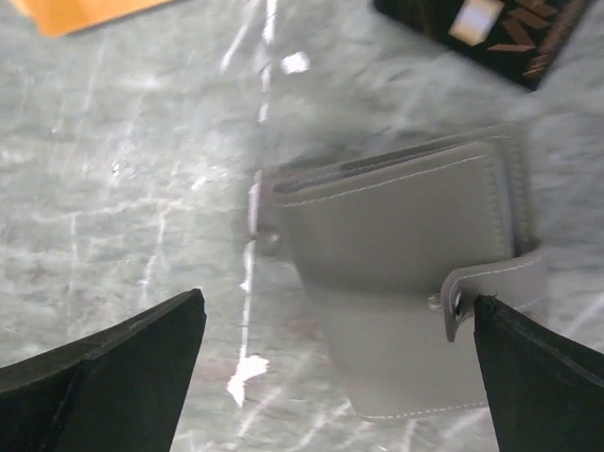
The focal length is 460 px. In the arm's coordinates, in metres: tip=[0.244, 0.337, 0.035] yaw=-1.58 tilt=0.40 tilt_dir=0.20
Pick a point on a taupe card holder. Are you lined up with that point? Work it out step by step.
Taupe card holder: pixel (409, 225)
Where the gripper would land: (341, 277)
Offset right in the picture ≈ 0.023 m
Offset up in the picture ≈ 0.021 m
Picture right, in the arm's axes = (cos(yaw), sin(yaw)) = (cos(-1.58), sin(-1.58)) = (-0.009, -1.000)
Picture up, in the arm's axes = (-sin(yaw), cos(yaw)) = (1.000, -0.009)
Move = offset right × picture right + offset up × picture up = 0.023 × (-0.009, -1.000) + 0.021 × (1.000, -0.009) = (0.021, -0.023) m
Goal = tip + move = (0.244, 0.337) + (0.021, -0.023) = (0.265, 0.314) m
Distance to move = √(0.021² + (-0.023)²) = 0.031 m
Lined up (within 0.02 m)? 0.031 ≥ 0.02, so no
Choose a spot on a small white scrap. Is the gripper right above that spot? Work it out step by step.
Small white scrap: pixel (296, 64)
Where the gripper would land: (341, 277)
Offset right in the picture ≈ -0.014 m
Offset up in the picture ≈ 0.070 m
Picture right, in the arm's axes = (cos(yaw), sin(yaw)) = (cos(-1.58), sin(-1.58)) = (-0.009, -1.000)
Picture up, in the arm's axes = (-sin(yaw), cos(yaw)) = (1.000, -0.009)
Move = offset right × picture right + offset up × picture up = -0.014 × (-0.009, -1.000) + 0.070 × (1.000, -0.009) = (0.070, 0.013) m
Goal = tip + move = (0.244, 0.337) + (0.070, 0.013) = (0.314, 0.350) m
Distance to move = √(0.070² + 0.013²) = 0.071 m
Lined up (within 0.02 m)? 0.071 ≥ 0.02, so no
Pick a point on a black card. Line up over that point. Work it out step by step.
Black card: pixel (505, 29)
Where the gripper would land: (341, 277)
Offset right in the picture ≈ 0.046 m
Offset up in the picture ≈ 0.080 m
Picture right, in the arm's axes = (cos(yaw), sin(yaw)) = (cos(-1.58), sin(-1.58)) = (-0.009, -1.000)
Picture up, in the arm's axes = (-sin(yaw), cos(yaw)) = (1.000, -0.009)
Move = offset right × picture right + offset up × picture up = 0.046 × (-0.009, -1.000) + 0.080 × (1.000, -0.009) = (0.080, -0.047) m
Goal = tip + move = (0.244, 0.337) + (0.080, -0.047) = (0.324, 0.290) m
Distance to move = √(0.080² + (-0.047)²) = 0.093 m
Already lined up (within 0.02 m)? 0.093 ≥ 0.02, so no
